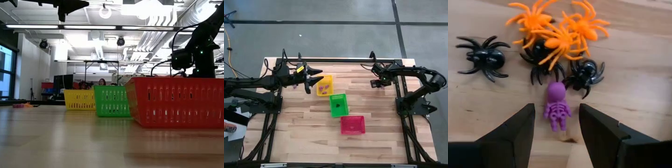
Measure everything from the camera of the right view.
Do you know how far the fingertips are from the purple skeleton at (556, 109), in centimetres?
Looks like 1.1 centimetres.
